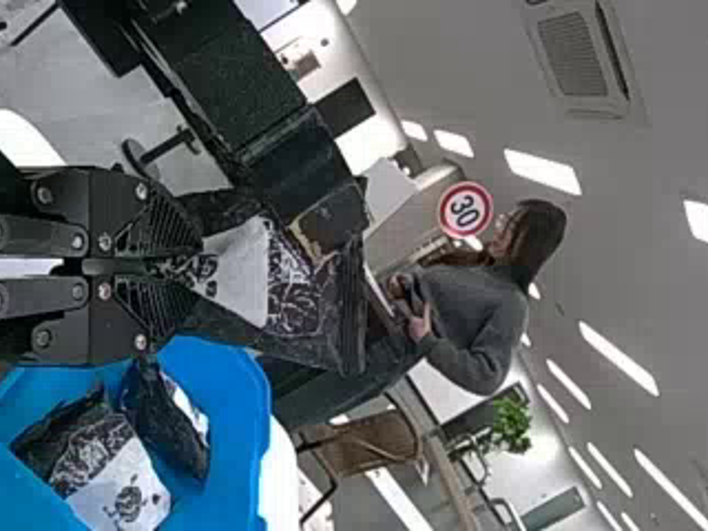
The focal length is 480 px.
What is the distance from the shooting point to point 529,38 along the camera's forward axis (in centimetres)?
326.0

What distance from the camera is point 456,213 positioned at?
391.6 centimetres

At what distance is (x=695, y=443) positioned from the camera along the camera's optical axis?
4149 millimetres

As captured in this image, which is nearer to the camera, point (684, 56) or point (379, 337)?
point (379, 337)

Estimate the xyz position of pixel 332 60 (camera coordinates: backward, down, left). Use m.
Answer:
(-6.191, -2.654, 0.275)

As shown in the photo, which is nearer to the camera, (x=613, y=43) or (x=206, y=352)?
(x=206, y=352)

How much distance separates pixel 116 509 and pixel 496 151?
479.6cm

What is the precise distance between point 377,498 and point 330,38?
17.393 ft

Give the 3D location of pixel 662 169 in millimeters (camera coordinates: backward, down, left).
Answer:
(-2798, -563, -1801)

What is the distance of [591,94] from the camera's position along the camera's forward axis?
2956 millimetres

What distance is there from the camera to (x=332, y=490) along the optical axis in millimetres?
1934

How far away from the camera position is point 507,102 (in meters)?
3.995

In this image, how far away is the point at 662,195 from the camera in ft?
9.559

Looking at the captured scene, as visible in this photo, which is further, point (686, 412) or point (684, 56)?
point (686, 412)

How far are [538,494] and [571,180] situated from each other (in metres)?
5.079

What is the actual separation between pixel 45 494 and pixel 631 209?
3686 millimetres

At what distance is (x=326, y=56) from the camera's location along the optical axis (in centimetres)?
615.7

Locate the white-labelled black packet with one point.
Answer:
(302, 284)
